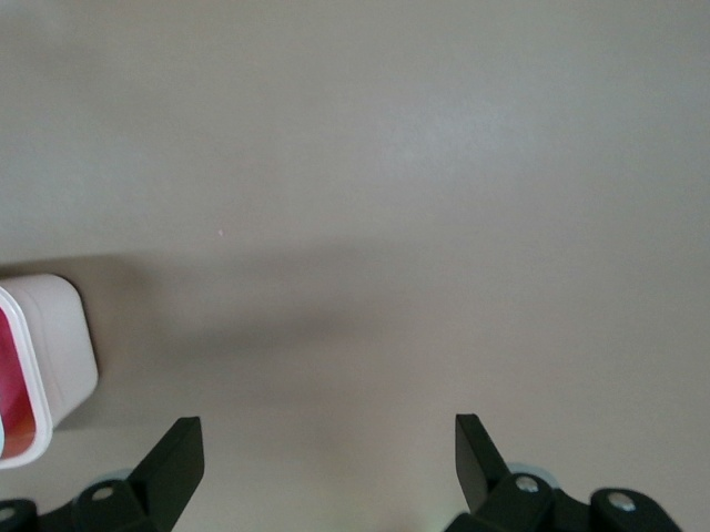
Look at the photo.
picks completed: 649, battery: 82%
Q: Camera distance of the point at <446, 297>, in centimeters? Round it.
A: 60cm.
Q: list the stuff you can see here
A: a white and red rounded object, two black gripper fingers with screws, and a plain grey surface.
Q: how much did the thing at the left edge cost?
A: can't tell from a photo
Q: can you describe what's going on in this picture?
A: the camera is looking at a plain greyish surface that's mostly empty. a white, rounded object with a red face pokes in from the left edge and casts a soft shadow. two black gripper fingers with metal screws show along the bottom, and they aren't holding anything.
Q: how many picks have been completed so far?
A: 649 picks have been completed.
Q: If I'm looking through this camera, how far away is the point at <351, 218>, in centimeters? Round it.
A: 58cm.
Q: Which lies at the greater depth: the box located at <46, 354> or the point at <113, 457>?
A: The point at <113, 457>.
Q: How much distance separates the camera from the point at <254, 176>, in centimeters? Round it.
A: 58cm.
